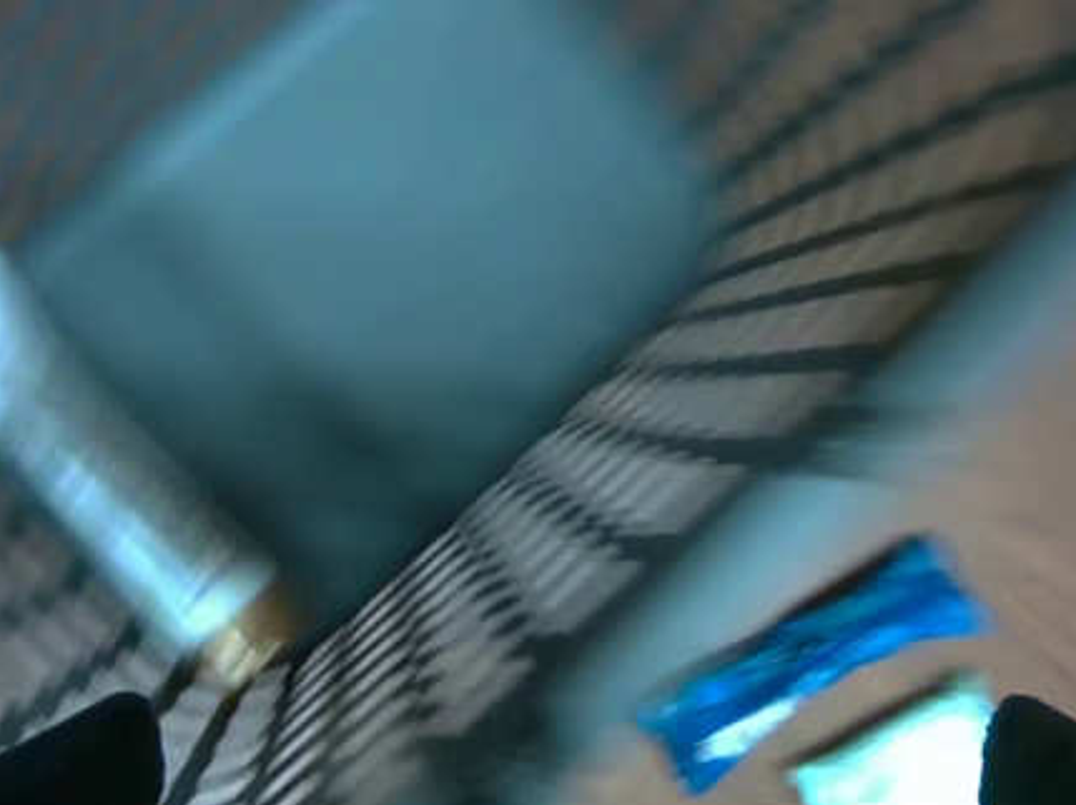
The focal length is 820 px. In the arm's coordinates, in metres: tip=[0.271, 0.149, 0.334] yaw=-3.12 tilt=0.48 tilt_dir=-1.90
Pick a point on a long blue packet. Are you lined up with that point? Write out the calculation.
Long blue packet: pixel (899, 603)
Spot straight below the gripper: (446, 514)
Offset right in the picture: about 0.250 m
Offset up in the picture: about -0.050 m
Picture right, in the arm's axes = (cos(yaw), sin(yaw)) = (cos(-3.12), sin(-3.12)) = (-1.000, -0.022)
Picture up, in the arm's axes = (-sin(yaw), cos(yaw)) = (0.022, -1.000)
Move = offset right * picture right + offset up * picture up = 0.250 * (-1.000, -0.022) + (-0.050) * (0.022, -1.000) = (-0.251, 0.045) m
Target = tip + move = (0.271, 0.149) + (-0.251, 0.045) = (0.020, 0.194) m
Distance to move = sqrt((-0.251)^2 + 0.045^2) = 0.255 m
Lined up (within 0.02 m)? 0.255 >= 0.02, so no
